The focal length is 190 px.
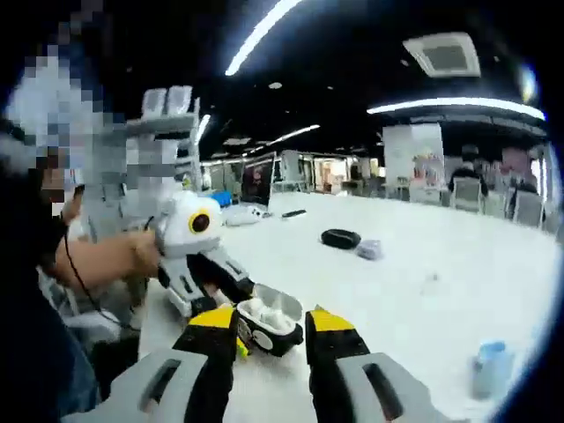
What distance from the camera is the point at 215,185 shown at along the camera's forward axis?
5.849 meters

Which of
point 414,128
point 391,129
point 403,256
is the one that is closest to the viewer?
point 403,256

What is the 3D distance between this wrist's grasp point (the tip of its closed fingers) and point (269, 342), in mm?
44

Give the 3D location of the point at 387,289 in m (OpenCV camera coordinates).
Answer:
(0.154, 0.090, 0.210)

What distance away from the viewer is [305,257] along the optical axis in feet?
1.136

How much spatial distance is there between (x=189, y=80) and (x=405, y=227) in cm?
334.7

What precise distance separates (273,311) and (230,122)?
492.7cm

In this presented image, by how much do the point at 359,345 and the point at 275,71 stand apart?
126.32 inches

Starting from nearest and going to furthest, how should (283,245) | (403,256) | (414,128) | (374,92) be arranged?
(403,256)
(283,245)
(374,92)
(414,128)

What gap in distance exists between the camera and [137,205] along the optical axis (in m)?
1.719

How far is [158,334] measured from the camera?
160 mm

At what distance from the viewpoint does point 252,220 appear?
64.5cm

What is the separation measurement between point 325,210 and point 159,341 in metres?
0.741

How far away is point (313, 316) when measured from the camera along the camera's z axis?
0.308ft

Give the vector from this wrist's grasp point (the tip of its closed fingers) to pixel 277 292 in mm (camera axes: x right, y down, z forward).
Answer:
(-9, 6, 32)

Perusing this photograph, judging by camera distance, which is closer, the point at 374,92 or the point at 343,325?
the point at 343,325

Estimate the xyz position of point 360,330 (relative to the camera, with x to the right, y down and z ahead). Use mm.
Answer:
(88, 110, 153)

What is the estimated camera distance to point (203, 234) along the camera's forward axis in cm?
19.8

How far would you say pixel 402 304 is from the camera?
0.172 metres

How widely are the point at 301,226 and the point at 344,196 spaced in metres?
0.698

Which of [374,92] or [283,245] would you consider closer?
[283,245]

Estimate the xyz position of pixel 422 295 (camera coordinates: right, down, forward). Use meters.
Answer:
(0.195, 0.095, 0.174)

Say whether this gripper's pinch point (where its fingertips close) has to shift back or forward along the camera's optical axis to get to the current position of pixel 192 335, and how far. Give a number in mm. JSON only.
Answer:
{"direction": "back", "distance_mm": 54}

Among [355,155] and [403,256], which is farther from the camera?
[355,155]

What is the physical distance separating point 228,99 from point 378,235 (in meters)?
3.768

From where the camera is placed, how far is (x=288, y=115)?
4.017 m

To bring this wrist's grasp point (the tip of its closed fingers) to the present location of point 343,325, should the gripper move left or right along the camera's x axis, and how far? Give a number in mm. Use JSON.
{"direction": "right", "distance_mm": 25}
